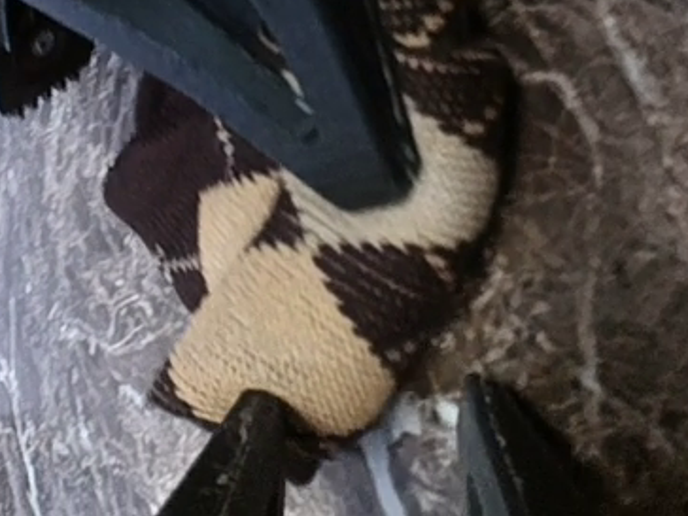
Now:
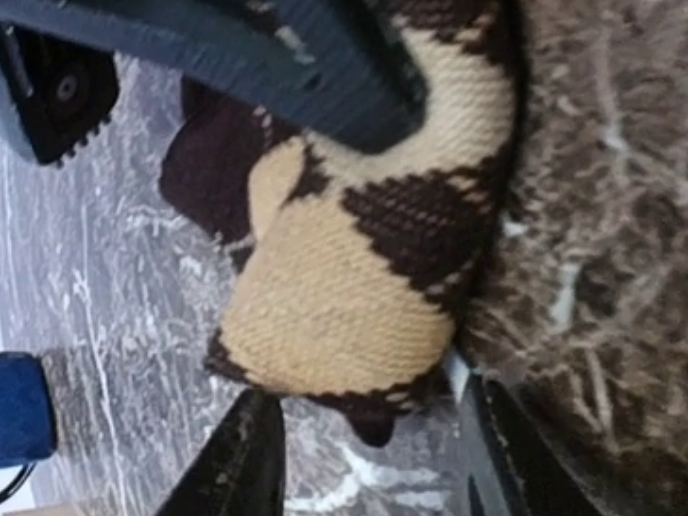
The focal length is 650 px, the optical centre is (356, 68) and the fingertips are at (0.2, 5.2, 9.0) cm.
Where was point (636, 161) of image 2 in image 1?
[609, 404]
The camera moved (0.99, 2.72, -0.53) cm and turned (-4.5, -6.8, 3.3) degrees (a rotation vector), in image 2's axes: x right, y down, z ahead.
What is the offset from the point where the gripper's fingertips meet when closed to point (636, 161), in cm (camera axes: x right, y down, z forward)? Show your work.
Same point in image 1: (609, 404)
Lens distortion: too large to triangulate
Depth by eye ≈ 8.5 cm
Right of the camera ≈ 3.9 cm
Down from the camera ≈ 1.3 cm
From the fingertips = (right, down, depth) − fingertips = (3.9, 1.3, 8.5) − (0.2, 5.2, 9.0) = (3.7, -3.9, -0.5) cm
Between the fingers? no
